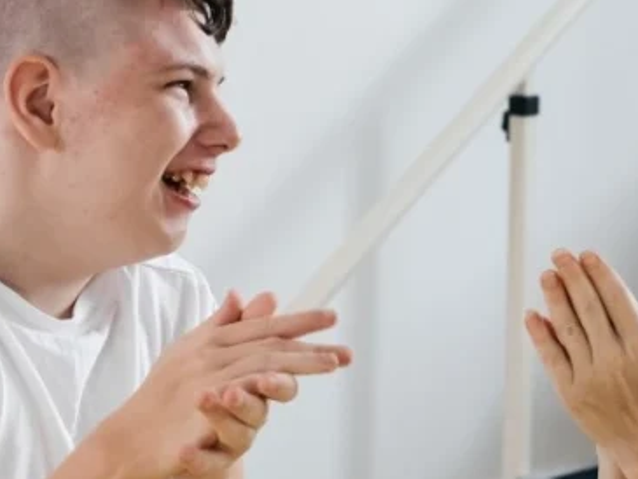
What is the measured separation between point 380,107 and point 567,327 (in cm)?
160

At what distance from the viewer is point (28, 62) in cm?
167

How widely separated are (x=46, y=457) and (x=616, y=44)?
6.50 feet

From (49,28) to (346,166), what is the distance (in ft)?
4.74

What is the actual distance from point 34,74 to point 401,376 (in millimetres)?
1625

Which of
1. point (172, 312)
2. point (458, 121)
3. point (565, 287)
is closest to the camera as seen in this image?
point (565, 287)

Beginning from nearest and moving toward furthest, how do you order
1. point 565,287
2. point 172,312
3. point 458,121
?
point 565,287, point 172,312, point 458,121

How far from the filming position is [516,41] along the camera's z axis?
333 cm

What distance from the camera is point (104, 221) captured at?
5.54 ft

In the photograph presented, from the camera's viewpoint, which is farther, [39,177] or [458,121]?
[458,121]

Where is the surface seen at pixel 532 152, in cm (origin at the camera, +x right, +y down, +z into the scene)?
(34, -14, 329)

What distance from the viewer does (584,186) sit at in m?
3.45

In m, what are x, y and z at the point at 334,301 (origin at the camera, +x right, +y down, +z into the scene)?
(0.02, 0.09, 3.10)

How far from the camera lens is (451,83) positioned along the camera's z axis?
3.24 metres

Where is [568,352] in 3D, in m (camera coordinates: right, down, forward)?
(0.19, 0.08, 1.56)

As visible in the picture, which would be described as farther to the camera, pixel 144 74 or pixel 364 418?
pixel 364 418

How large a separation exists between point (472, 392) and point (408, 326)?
0.63ft

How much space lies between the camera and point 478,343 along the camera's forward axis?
333 cm

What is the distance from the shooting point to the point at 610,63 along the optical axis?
11.4 feet

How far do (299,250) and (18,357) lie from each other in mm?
1379

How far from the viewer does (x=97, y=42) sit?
5.53 ft

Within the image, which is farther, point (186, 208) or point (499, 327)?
point (499, 327)

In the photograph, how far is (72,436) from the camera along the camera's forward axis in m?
1.73
